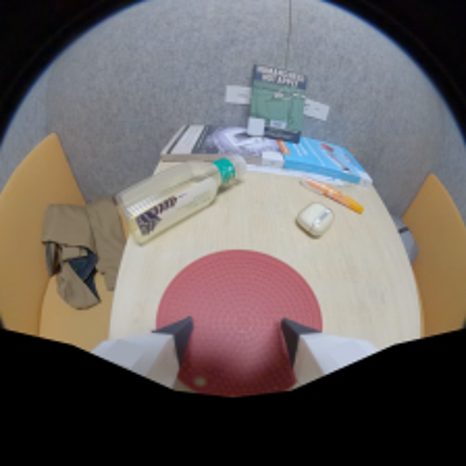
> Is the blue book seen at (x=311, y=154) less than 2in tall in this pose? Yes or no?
Yes
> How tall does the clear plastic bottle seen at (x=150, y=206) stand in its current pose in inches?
2in
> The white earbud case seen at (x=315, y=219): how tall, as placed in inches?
1in
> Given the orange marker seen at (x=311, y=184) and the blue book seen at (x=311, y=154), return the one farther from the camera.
The blue book
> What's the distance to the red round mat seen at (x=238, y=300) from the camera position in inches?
7in
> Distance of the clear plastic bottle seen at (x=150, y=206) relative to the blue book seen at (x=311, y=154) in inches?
14in
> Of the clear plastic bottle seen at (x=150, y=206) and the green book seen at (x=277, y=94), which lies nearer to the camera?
The clear plastic bottle
